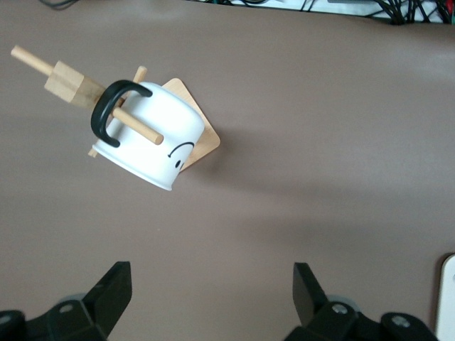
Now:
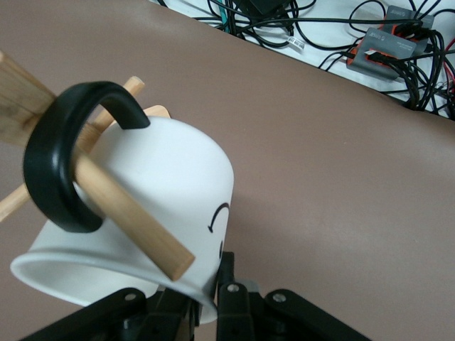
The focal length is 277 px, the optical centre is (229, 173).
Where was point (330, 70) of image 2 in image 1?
[312, 9]
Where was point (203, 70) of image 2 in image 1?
[202, 41]
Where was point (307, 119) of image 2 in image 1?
[295, 60]
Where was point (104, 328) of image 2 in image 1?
on the gripper
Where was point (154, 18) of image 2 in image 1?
[157, 9]
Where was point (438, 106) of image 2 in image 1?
[427, 13]
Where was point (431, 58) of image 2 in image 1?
out of view
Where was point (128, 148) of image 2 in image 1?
[141, 110]
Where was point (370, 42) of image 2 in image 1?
out of view
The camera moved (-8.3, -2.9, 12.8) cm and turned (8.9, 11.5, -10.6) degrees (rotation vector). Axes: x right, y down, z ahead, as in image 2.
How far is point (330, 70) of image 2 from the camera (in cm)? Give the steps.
In image 1: (312, 9)
Lens distortion: small
Corrected for the turn = (312, 9) rotated by (-8.9, -11.5, 10.6) degrees = (272, 79)
Disparity in x = 272 - 330 = -58 px
Pixels from centre = 272 - 229 = 43 px
Depth = (focal length * move right - pixels from centre * move ahead) / disparity = (277 * (-8.3) - 43 * 12.8) / (-58) = (-2299.1 - 550.4) / (-58) = -2849.5 / (-58) = 49.1 cm
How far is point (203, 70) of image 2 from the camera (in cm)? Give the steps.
In image 1: (202, 41)
Lens distortion: small
Corrected for the turn = (202, 41) rotated by (-8.9, -11.5, 10.6) degrees = (168, 80)
Disparity in x = 168 - 203 = -35 px
Pixels from centre = 168 - 229 = -61 px
Depth = (focal length * move right - pixels from centre * move ahead) / disparity = (277 * (-8.3) - (-61) * 12.8) / (-35) = (-2299.1 - (-780.8)) / (-35) = -1518.3 / (-35) = 43.4 cm
